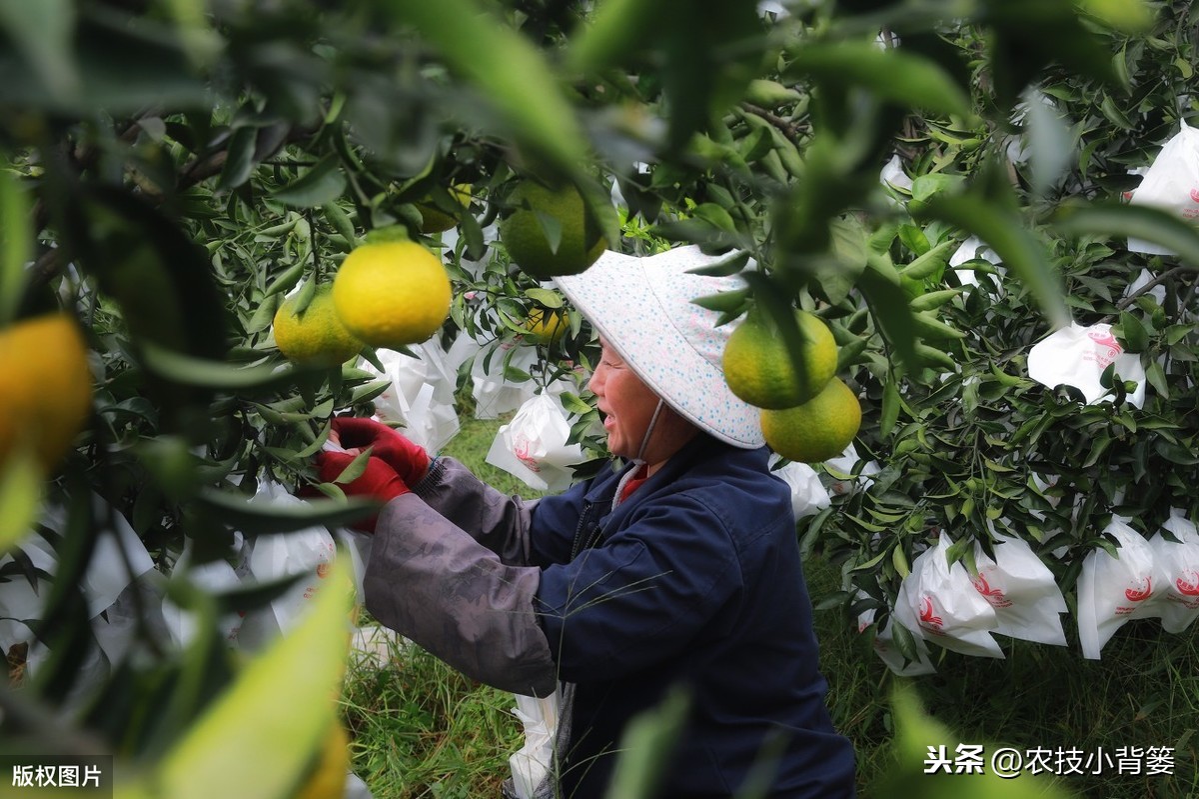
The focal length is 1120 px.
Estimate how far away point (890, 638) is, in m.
1.920
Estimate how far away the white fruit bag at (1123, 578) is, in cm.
176.9
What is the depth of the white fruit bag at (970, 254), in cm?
180.3
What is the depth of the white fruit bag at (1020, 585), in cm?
173.0
